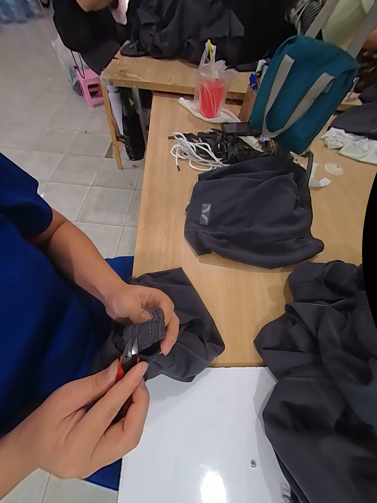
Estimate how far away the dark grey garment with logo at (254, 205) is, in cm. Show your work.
Edge pixels: (185, 214), (313, 214)
Actual size ≈ 34.9 cm
Apparent size = 313 - 185 = 128 px
Focal length ≈ 160 px
Depth = focal length · actual size / apparent size = 160 · 34.9 / 128 = 43.6 cm
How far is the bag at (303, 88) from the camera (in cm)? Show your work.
Edge pixels: (331, 44), (274, 141)
Actual size ≈ 28.0 cm
Apparent size = √((331 - 274)² + (141 - 44)²) = 113 px
Depth = focal length · actual size / apparent size = 160 · 28.0 / 113 = 39.6 cm
